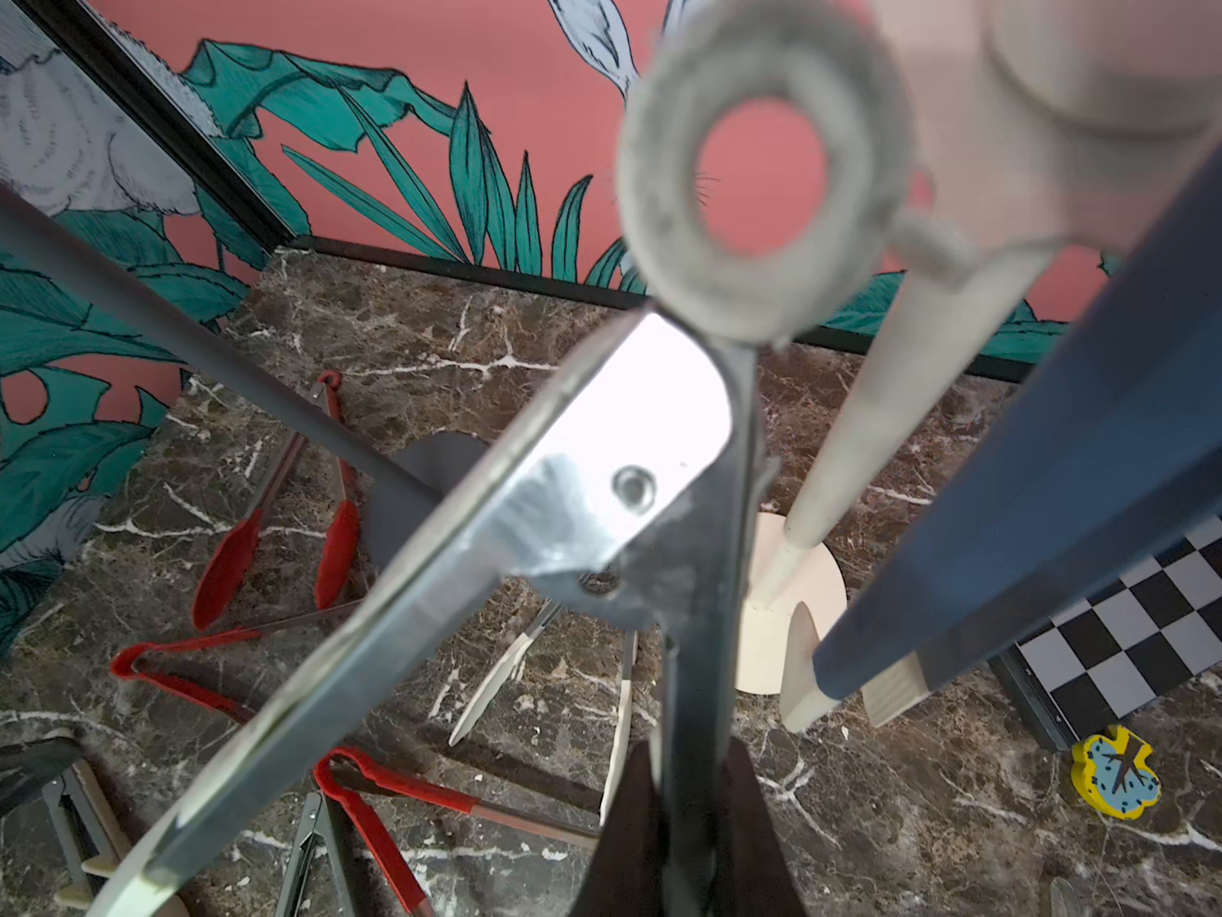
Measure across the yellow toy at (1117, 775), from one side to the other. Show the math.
True size ≈ 5.2 cm
Edge pixels: (1080, 794), (1146, 761)
Apparent size = sqrt((1146 - 1080)^2 + (794 - 761)^2) = 74 px
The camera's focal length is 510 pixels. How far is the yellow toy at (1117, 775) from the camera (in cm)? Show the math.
Distance from the camera = focal length * true size / apparent size = 510 * 5.2 / 74 = 35.8 cm
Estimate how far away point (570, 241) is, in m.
0.554
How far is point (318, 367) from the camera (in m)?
0.563
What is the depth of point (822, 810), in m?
0.377
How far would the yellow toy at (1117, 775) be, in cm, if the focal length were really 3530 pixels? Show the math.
Distance from the camera = focal length * true size / apparent size = 3530 * 5.2 / 74 = 248.1 cm
